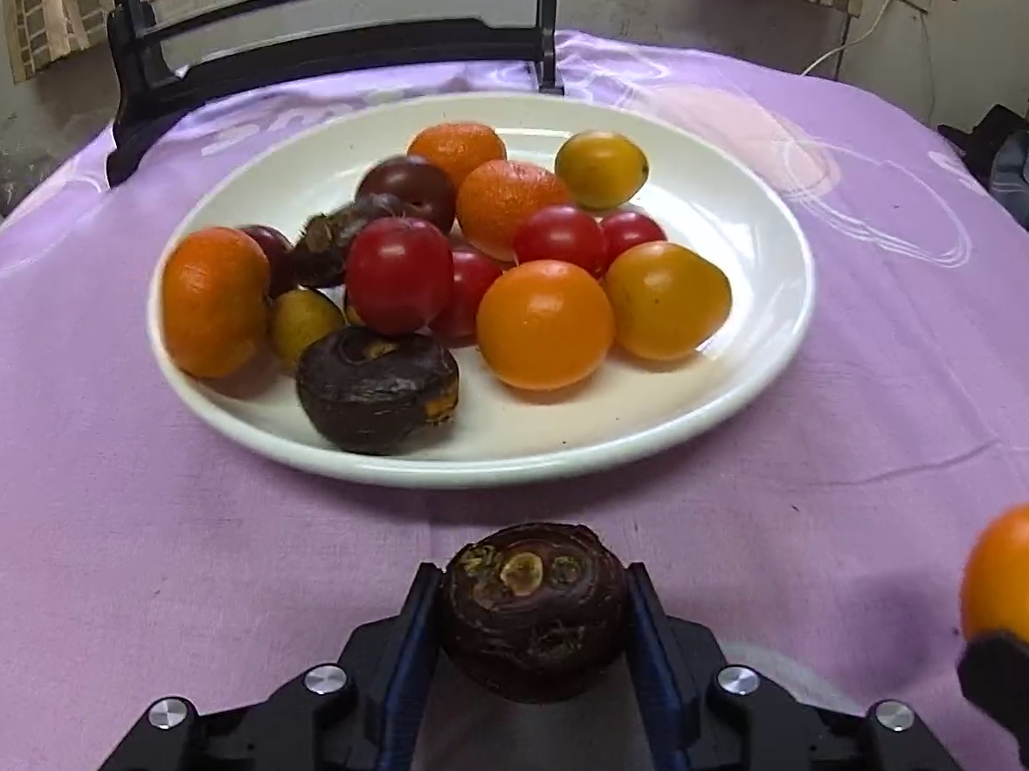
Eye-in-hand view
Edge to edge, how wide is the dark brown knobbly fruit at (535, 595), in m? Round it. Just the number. 0.04
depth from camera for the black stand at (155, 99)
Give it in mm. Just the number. 299
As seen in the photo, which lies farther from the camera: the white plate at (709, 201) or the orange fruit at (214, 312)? white plate
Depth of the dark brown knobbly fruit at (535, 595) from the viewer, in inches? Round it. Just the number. 4
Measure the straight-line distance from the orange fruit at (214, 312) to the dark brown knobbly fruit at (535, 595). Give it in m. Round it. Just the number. 0.11
